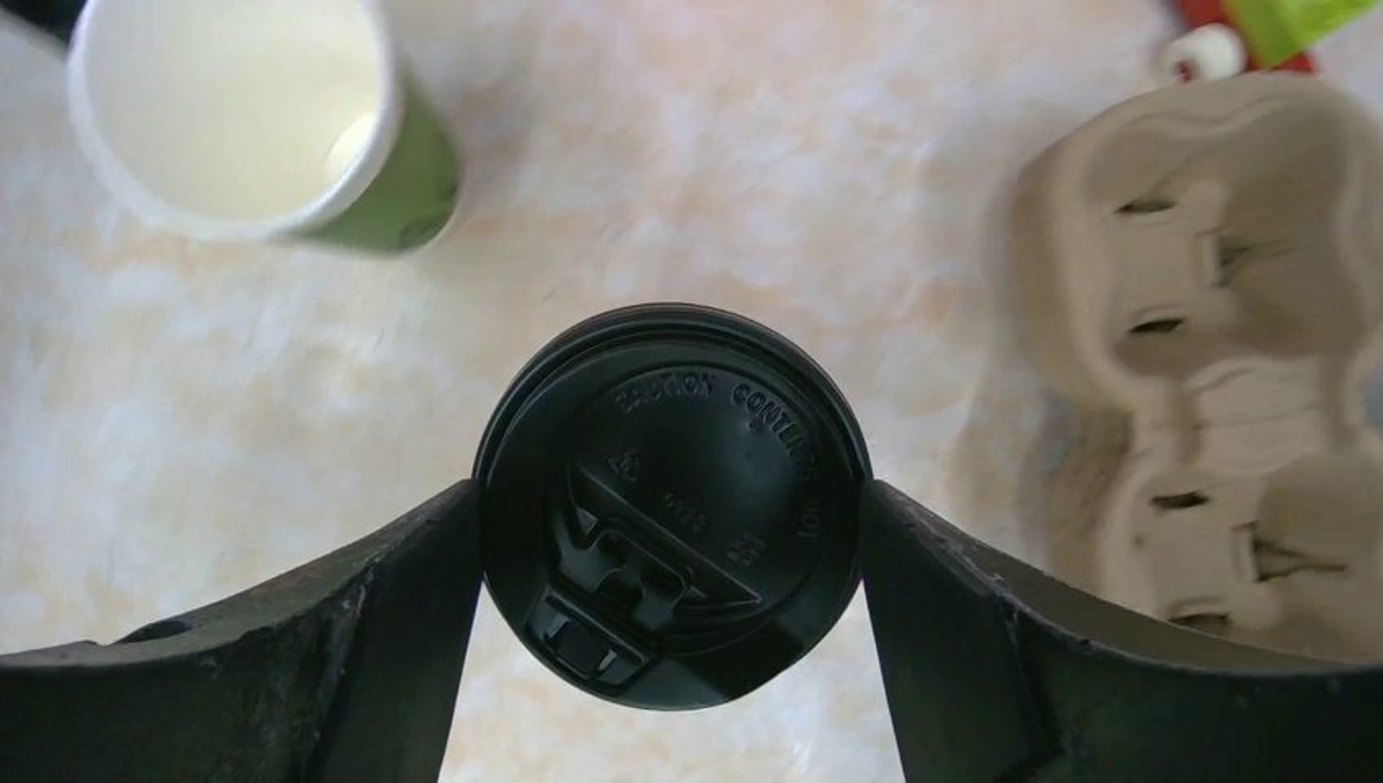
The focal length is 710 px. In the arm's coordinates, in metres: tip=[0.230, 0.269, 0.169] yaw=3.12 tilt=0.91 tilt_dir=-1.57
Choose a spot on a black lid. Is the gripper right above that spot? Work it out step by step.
Black lid: pixel (674, 460)
Where the gripper would land: (673, 493)
Offset right in the picture ≈ 0.001 m
Offset up in the picture ≈ 0.007 m
Picture right, in the arm's axes = (cos(yaw), sin(yaw)) = (cos(3.12), sin(3.12)) = (-1.000, 0.022)
Picture up, in the arm's axes = (-sin(yaw), cos(yaw)) = (-0.022, -1.000)
Move = offset right · picture right + offset up · picture up = 0.001 · (-1.000, 0.022) + 0.007 · (-0.022, -1.000) = (-0.001, -0.007) m
Target = tip + move = (0.230, 0.269) + (-0.001, -0.007) = (0.229, 0.262) m
Length of the move = √((-0.001)² + (-0.007)²) = 0.007 m
Lined up (within 0.02 m)? 0.007 < 0.02, so yes
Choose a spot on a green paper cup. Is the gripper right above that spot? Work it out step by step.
Green paper cup: pixel (261, 134)
Where the gripper would land: (673, 493)
Offset right in the picture ≈ -0.136 m
Offset up in the picture ≈ 0.107 m
Picture right, in the arm's axes = (cos(yaw), sin(yaw)) = (cos(3.12), sin(3.12)) = (-1.000, 0.022)
Picture up, in the arm's axes = (-sin(yaw), cos(yaw)) = (-0.022, -1.000)
Move = offset right · picture right + offset up · picture up = -0.136 · (-1.000, 0.022) + 0.107 · (-0.022, -1.000) = (0.134, -0.110) m
Target = tip + move = (0.230, 0.269) + (0.134, -0.110) = (0.364, 0.159) m
Length of the move = √(0.134² + (-0.110)²) = 0.173 m
Lined up (within 0.02 m)? 0.173 ≥ 0.02, so no
